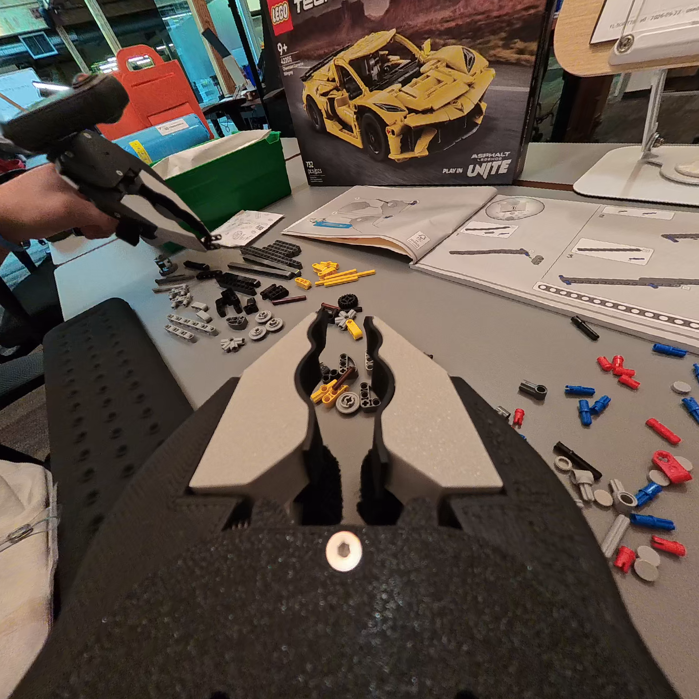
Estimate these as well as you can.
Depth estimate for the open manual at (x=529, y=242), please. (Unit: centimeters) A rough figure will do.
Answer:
about 31 cm
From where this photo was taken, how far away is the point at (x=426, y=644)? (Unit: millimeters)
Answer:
about 40 mm
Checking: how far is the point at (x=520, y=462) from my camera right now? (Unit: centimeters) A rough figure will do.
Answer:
about 7 cm
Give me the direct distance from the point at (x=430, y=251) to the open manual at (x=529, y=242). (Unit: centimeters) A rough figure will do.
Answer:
about 10 cm
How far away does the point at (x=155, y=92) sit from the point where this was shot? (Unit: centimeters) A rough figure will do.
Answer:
about 107 cm
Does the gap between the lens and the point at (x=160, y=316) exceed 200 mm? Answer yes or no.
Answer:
yes
